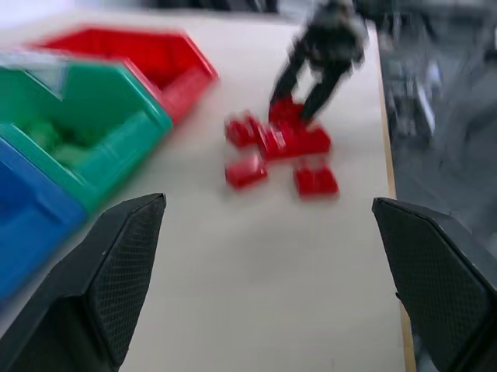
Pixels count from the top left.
1. What's the grasp width for the red block near (249,170)?
about 2.3 cm
2. Estimate the physical length of the red block near (249,170) from the picture.
about 3.6 cm
